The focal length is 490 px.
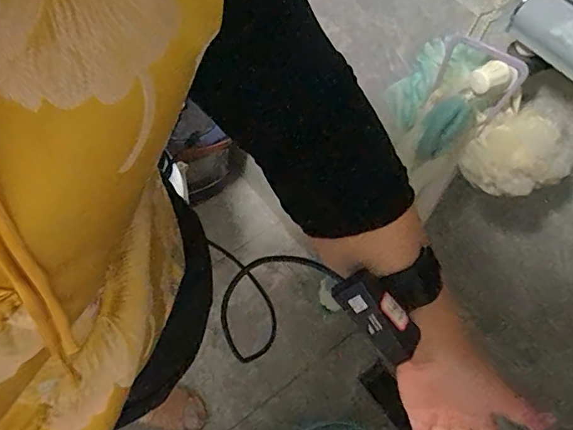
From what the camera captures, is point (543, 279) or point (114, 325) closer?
point (114, 325)

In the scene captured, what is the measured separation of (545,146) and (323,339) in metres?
0.890

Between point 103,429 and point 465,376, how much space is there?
28.1cm

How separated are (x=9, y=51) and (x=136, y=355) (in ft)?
0.733

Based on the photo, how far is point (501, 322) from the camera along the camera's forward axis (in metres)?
0.926

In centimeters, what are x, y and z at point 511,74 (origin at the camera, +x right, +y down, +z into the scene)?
(26.5, -16.7, 59.2)

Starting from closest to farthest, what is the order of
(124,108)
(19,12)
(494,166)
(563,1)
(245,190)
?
(19,12) < (124,108) < (563,1) < (494,166) < (245,190)

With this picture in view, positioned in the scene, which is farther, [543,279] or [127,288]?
[543,279]

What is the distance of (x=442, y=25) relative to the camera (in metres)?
0.690

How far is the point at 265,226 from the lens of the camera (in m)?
1.555

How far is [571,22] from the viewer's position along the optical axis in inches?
19.45

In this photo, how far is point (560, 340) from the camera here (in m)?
0.852

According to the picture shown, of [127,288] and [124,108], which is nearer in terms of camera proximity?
[124,108]

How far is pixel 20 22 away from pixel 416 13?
66.6 cm

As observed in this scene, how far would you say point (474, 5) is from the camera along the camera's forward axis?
65.2 centimetres

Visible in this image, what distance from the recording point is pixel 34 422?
29.9cm

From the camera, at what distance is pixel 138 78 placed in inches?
7.01

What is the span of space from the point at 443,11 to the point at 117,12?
616 millimetres

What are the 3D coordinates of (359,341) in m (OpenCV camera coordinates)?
(0.189, 0.334, 1.327)

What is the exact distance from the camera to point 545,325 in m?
0.861

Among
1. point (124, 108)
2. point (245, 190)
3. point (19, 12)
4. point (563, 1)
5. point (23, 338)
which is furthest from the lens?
point (245, 190)

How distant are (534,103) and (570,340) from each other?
17.06 inches

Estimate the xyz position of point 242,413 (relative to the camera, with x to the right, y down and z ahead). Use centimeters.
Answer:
(-11.2, 49.1, 123.0)
